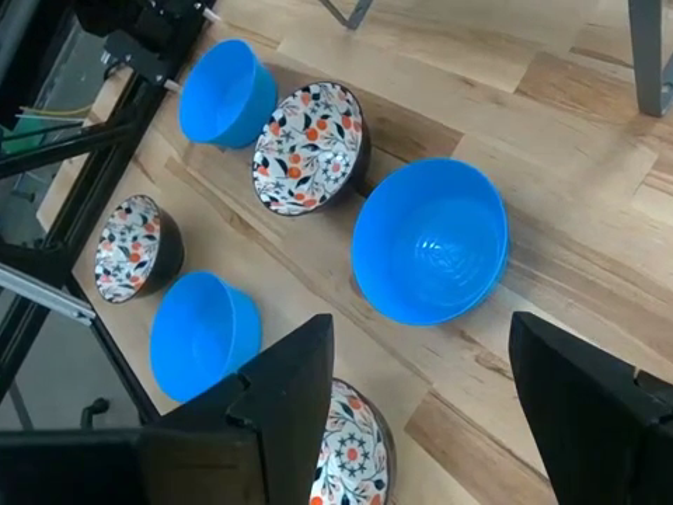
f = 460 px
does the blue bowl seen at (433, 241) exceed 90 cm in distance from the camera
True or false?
false

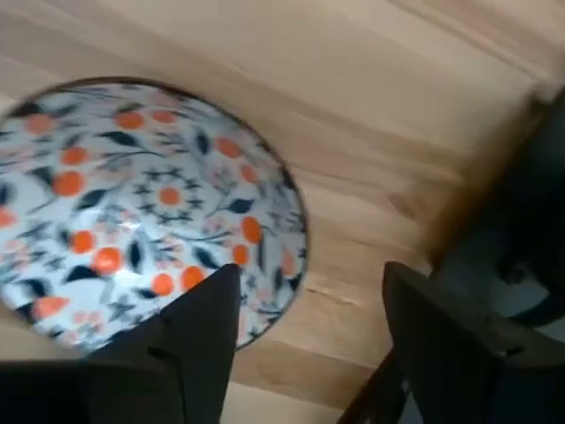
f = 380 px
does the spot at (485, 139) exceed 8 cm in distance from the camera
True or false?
true

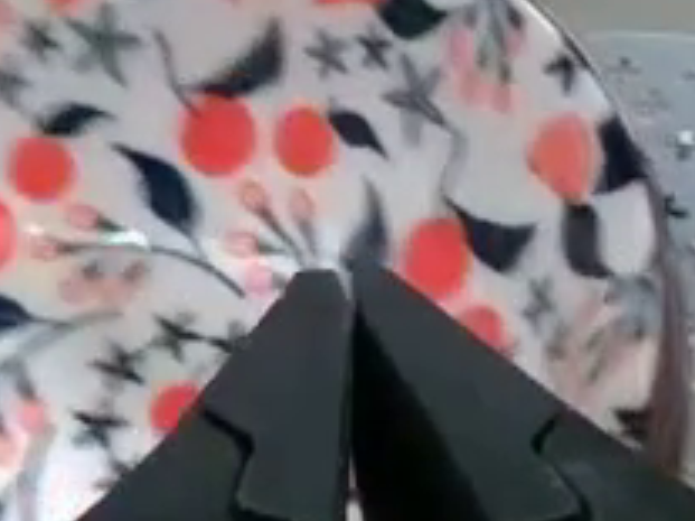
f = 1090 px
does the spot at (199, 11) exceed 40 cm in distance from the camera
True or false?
false

